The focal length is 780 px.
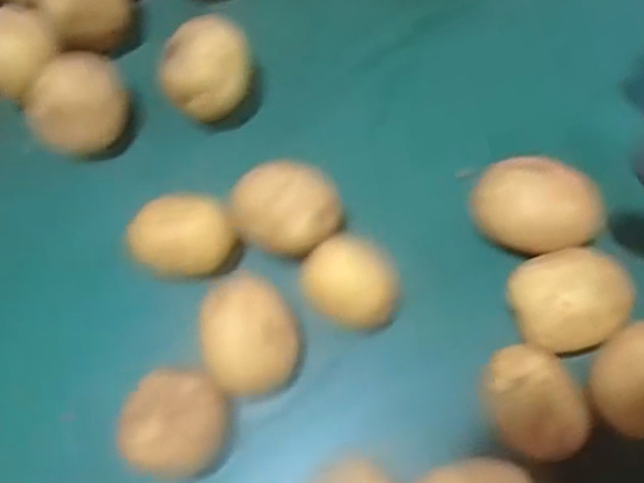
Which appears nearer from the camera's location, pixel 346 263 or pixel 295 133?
pixel 346 263

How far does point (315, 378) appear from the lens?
0.439 meters

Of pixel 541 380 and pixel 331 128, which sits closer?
pixel 541 380

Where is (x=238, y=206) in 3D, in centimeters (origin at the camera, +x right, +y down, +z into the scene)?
(-4.4, -1.8, 41.3)

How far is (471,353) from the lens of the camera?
44.4 cm

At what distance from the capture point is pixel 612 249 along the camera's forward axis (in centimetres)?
42.9

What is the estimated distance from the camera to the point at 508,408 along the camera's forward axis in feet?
1.220

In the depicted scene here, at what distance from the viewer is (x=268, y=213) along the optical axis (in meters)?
0.397

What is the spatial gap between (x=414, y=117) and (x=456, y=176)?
0.146 feet

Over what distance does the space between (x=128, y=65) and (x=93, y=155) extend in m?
0.066

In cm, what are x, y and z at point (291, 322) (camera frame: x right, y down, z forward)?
(-1.6, 4.2, 40.4)

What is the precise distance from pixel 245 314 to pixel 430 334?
0.118 metres

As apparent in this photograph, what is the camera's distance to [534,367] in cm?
37.3

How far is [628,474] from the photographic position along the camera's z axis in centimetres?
38.5

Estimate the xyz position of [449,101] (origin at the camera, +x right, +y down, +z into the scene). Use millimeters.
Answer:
(77, -84, 476)

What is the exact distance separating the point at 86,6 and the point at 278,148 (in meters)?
0.142

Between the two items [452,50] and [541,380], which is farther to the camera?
[452,50]

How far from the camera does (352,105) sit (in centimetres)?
47.9

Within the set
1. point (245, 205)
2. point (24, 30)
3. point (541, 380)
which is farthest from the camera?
point (24, 30)

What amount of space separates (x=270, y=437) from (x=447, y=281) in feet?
0.436

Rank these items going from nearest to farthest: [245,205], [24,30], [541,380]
1. [541,380]
2. [245,205]
3. [24,30]

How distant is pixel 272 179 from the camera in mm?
402

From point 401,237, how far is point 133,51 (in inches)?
7.96
